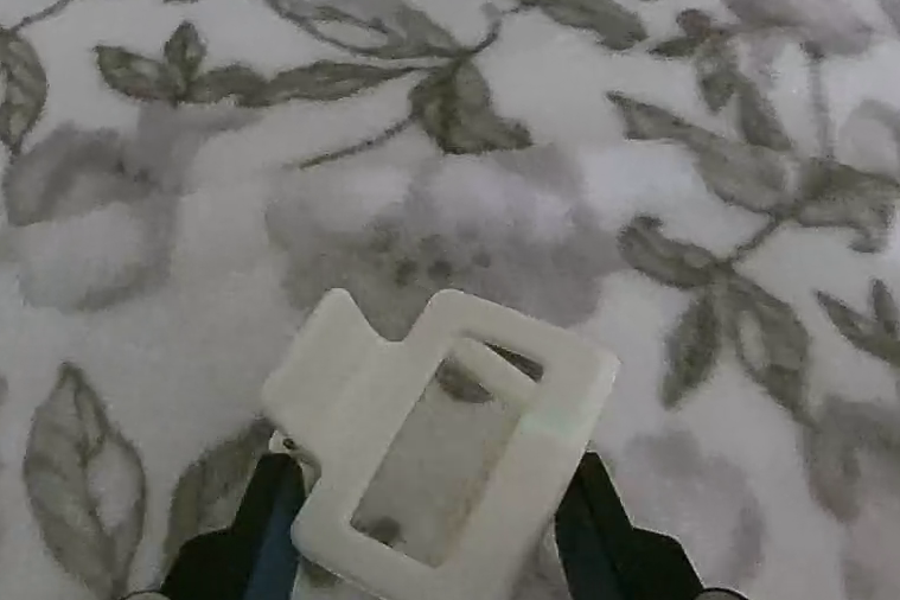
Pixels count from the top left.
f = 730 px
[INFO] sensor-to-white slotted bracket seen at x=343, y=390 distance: 4.6 inches
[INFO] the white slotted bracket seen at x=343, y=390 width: 1.9 inches
